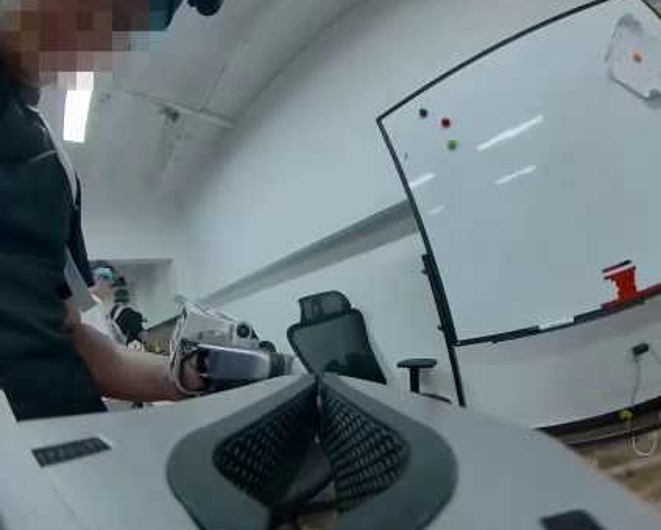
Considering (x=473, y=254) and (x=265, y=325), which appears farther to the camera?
(x=265, y=325)

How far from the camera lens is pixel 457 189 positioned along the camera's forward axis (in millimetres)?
696

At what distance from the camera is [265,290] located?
208.5 cm

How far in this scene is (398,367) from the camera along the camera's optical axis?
1.28 metres

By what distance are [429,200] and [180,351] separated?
799 millimetres

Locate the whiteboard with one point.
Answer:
(574, 164)

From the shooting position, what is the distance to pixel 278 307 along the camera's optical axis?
1995mm

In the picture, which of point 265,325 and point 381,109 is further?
point 265,325

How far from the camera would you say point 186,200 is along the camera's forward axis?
3.00m

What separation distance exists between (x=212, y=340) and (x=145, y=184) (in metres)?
3.68

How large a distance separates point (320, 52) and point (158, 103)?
1.46 metres

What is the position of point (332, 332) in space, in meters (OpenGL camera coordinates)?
(0.015, -0.406, -1.380)

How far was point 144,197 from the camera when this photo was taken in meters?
2.68

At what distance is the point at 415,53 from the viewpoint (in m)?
1.06

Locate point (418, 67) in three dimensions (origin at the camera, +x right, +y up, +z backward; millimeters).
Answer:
(509, 1124, -1070)

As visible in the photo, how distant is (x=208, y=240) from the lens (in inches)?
100.99

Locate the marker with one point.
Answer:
[557,325]

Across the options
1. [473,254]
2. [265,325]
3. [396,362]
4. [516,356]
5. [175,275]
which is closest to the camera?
[473,254]

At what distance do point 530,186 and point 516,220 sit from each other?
0.362 ft
